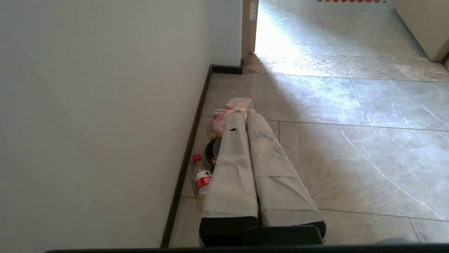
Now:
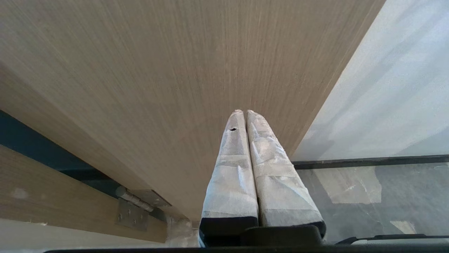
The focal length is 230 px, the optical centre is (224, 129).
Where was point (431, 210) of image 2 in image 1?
[353, 231]
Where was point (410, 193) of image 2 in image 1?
[333, 219]
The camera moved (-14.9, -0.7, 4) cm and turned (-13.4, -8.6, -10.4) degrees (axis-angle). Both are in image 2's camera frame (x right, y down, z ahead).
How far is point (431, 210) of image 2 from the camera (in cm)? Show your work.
Match in image 1: (353, 231)
Lens distortion: small
Without the rotation = (353, 231) rotated by (13.4, 8.6, 10.4) degrees = (372, 202)
Disparity in x = 372 - 431 = -59 px
Pixels from centre = 372 - 224 = 148 px
Depth = (focal length * move right - pixels from centre * move ahead) / disparity = (230 * (-14.9) - 148 * 4) / (-59) = (-3427 - 592) / (-59) = -4019 / (-59) = 68.1 cm
